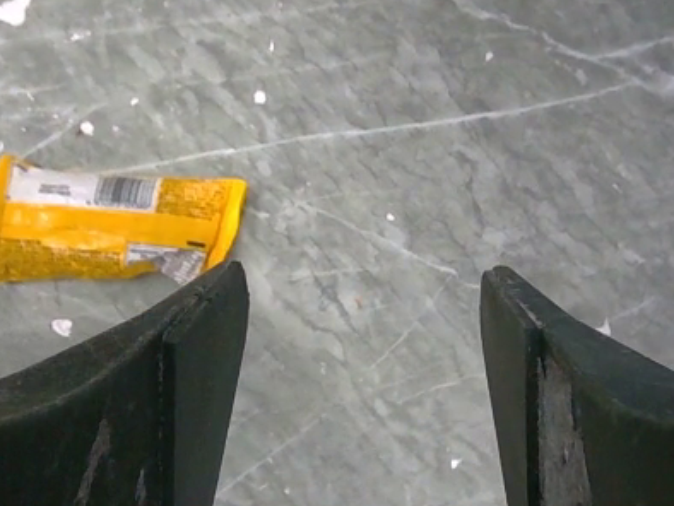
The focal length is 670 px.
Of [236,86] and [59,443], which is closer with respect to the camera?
[59,443]

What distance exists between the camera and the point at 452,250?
1.198ft

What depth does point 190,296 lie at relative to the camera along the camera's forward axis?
12.0 cm

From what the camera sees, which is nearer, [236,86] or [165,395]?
[165,395]

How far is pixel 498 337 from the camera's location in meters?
0.129

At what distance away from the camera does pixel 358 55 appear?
371mm

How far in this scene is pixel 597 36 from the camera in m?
0.370

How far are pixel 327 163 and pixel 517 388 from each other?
268mm

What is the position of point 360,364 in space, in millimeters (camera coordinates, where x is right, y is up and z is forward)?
(13, -59, 363)

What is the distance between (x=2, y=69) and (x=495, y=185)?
279 millimetres

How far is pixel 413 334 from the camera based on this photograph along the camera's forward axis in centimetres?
36.3

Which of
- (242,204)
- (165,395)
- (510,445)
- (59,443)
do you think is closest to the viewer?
(59,443)

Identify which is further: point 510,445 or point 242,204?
point 242,204

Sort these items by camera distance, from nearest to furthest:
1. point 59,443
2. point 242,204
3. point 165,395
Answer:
point 59,443 < point 165,395 < point 242,204

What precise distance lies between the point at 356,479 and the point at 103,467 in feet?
0.995

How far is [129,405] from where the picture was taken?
82 millimetres

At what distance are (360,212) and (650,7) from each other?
210 millimetres

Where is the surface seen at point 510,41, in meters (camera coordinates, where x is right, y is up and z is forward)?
(0.099, 0.121, 0.370)

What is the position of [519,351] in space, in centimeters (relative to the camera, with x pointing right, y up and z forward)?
(3.0, -1.6, 11.0)

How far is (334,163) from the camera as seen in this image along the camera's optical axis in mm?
369

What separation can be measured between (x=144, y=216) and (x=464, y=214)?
168 mm

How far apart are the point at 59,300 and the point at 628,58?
1.122 feet

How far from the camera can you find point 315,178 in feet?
1.209
